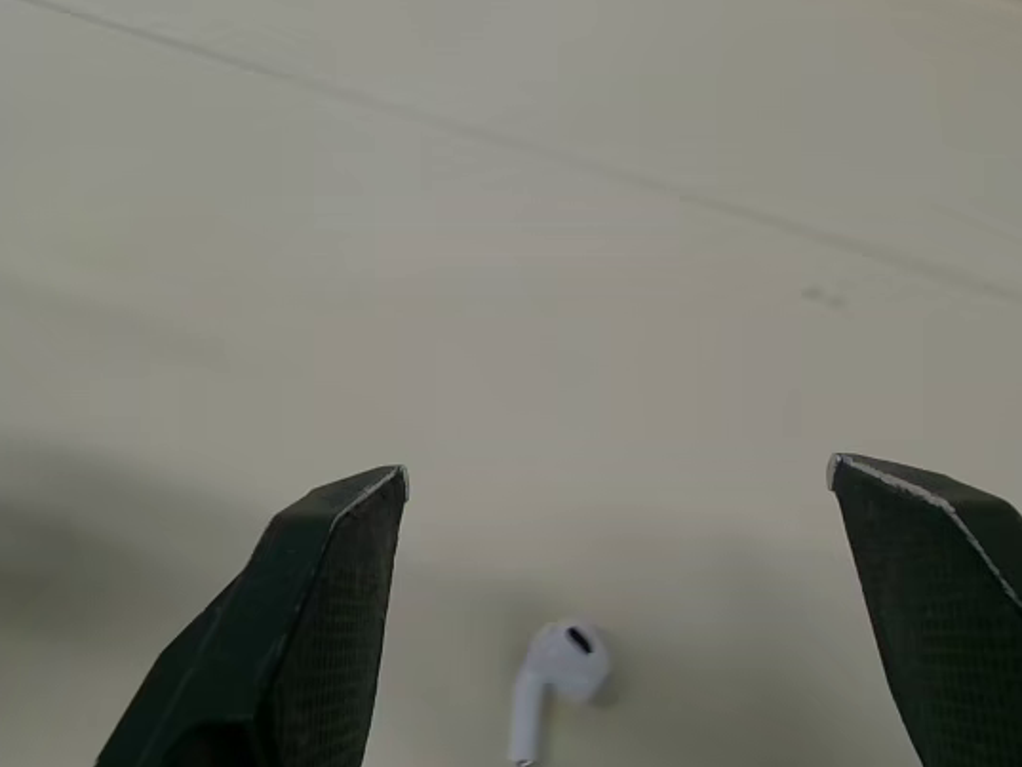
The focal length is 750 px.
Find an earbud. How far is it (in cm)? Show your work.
Position in the image: (568, 657)
Endpoints: (510, 731), (594, 630)
Apparent size = √((594 − 510)² + (731 − 630)²) = 131 px
Actual size ≈ 2.4 cm
Distance = focal length × actual size / apparent size = 750 × 2.4 / 131 = 13.7 cm
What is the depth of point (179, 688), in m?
0.06
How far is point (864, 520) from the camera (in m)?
0.09
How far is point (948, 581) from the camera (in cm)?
7.2
